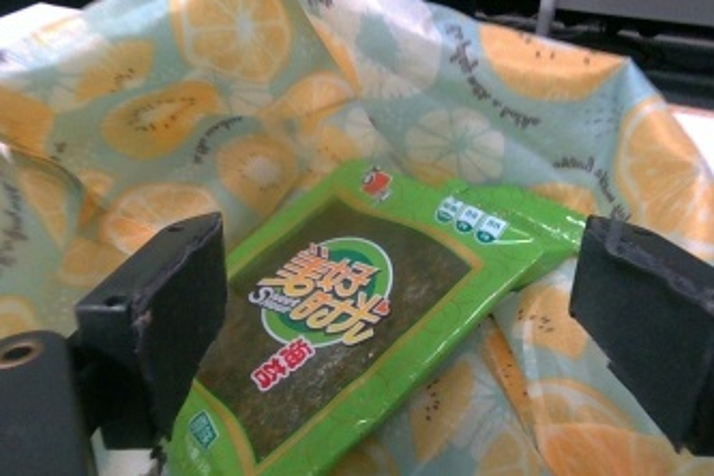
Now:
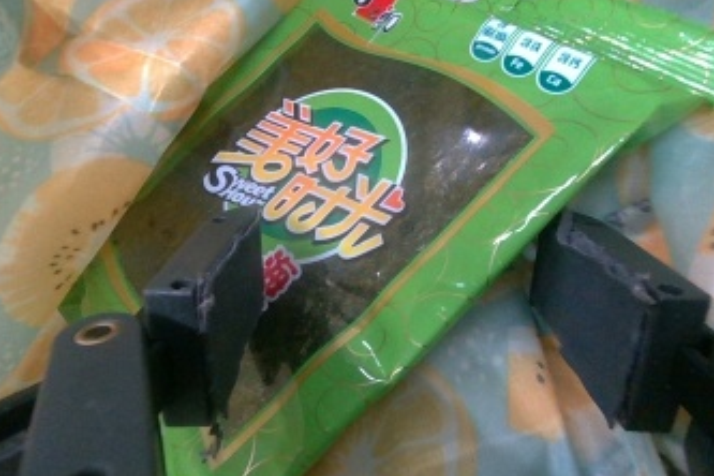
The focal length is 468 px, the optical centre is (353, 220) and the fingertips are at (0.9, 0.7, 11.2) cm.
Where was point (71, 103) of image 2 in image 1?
[107, 262]
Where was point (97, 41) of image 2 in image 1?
[125, 220]
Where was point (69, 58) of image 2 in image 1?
[108, 232]
